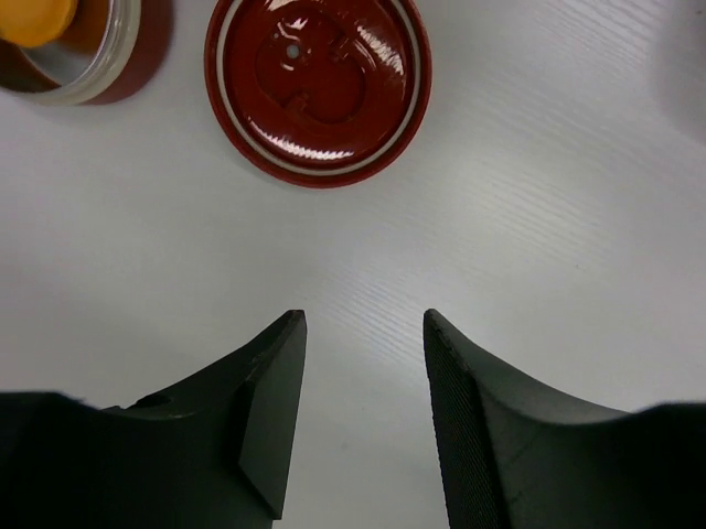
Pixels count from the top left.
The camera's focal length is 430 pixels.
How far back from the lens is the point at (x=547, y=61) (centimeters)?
Around 23.4 centimeters.

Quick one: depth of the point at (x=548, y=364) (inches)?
Around 11.4 inches.

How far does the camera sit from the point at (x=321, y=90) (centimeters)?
Around 23.6 centimeters.

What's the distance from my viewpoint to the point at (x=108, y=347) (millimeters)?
Around 329 millimeters.

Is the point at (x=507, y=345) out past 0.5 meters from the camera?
No.

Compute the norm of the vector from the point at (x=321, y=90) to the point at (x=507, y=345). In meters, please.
Around 0.199 meters.

